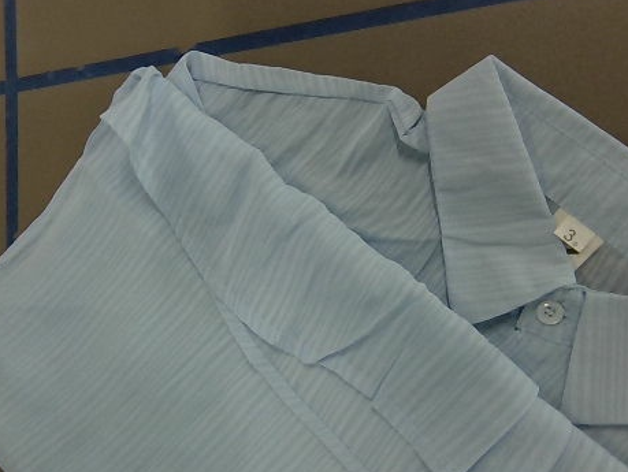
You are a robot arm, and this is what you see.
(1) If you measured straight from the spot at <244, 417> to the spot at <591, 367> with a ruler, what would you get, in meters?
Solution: 0.180
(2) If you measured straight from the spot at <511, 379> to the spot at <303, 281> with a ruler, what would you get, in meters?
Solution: 0.116
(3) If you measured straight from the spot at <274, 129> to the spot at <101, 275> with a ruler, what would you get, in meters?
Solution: 0.139
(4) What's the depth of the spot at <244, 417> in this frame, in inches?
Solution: 13.8
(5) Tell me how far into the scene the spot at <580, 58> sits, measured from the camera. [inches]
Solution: 12.7
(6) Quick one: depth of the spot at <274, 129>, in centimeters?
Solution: 35.9
